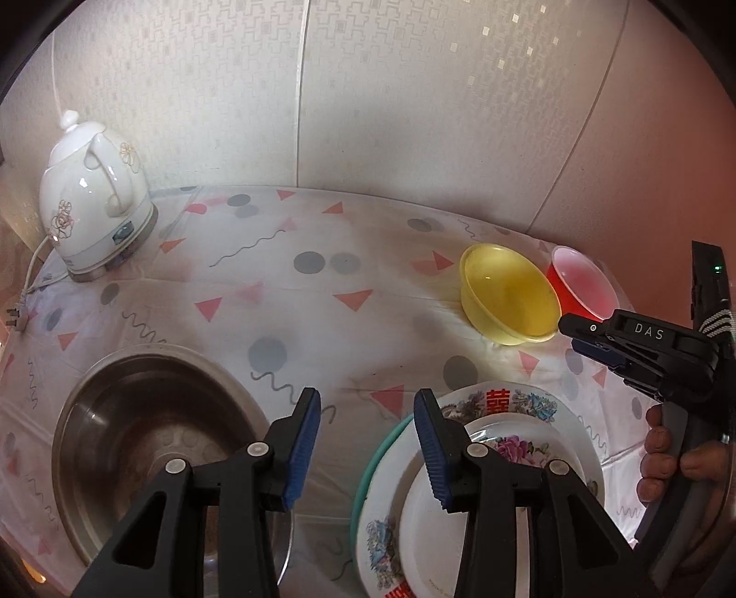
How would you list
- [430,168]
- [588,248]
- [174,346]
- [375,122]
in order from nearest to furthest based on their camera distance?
1. [174,346]
2. [375,122]
3. [430,168]
4. [588,248]

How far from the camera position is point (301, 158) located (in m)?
0.31

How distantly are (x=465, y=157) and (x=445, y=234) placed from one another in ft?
0.40

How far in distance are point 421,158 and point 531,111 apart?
175mm

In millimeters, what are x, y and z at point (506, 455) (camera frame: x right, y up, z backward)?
(103, -98, -172)

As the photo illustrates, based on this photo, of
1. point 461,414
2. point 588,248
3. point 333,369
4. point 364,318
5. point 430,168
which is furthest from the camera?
point 588,248

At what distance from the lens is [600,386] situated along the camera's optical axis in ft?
0.78

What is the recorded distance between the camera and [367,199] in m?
0.35

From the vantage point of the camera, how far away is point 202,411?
0.498 ft

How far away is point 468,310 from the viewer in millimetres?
242

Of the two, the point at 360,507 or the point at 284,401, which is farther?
the point at 284,401

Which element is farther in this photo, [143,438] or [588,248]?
[588,248]

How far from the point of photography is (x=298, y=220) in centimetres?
30.1

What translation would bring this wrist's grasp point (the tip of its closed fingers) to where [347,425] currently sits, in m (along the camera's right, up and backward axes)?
(-0.013, -0.038, -0.057)

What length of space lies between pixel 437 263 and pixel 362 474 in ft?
0.73

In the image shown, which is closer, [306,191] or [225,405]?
[225,405]

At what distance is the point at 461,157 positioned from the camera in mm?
319

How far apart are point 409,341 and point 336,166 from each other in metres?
0.25

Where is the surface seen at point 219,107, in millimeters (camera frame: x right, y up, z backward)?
(-176, 257, -231)

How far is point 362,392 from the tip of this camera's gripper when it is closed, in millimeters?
75

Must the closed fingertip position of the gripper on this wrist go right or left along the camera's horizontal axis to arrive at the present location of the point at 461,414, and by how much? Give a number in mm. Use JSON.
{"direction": "right", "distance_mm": 62}

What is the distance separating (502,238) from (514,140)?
0.14 metres

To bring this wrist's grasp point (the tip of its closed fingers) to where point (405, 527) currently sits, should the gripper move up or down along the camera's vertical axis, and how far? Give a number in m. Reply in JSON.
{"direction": "down", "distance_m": 0.078}

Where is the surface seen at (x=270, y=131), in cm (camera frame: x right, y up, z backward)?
(-11.7, 23.3, -27.5)

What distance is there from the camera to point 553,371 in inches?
9.34

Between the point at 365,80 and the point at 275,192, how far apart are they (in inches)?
7.21

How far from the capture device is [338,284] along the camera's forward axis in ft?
0.84
